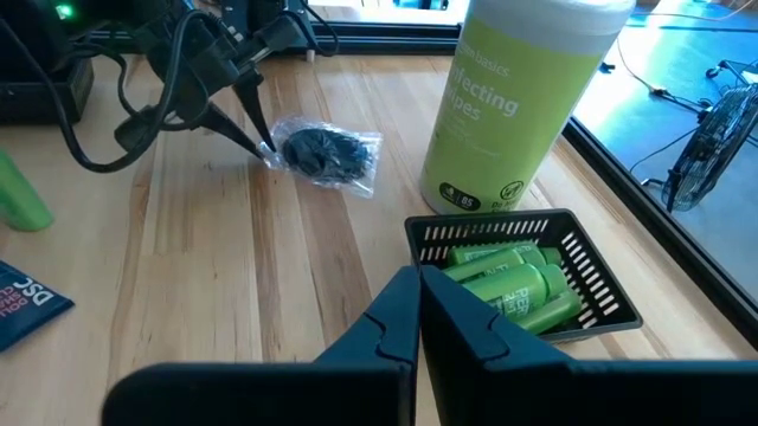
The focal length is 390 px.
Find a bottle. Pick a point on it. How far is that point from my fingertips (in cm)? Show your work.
Where the fingertips would meet: at (423, 278), depth ≈ 10.9 cm
Bottle: at (535, 43), depth ≈ 24.4 cm
Ahead = object depth − fingertip depth = 24.4 − 10.9 = 13.5 cm
Right of the fingertips ≈ 8.5 cm
Down from the fingertips ≈ -12.7 cm
Total distance = √(ahead² + right² + down²) = √(13.5² + 8.5² + (-12.7)²) = 20.4 cm
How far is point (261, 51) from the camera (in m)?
0.326
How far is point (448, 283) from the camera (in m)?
0.091
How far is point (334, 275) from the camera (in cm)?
32.2
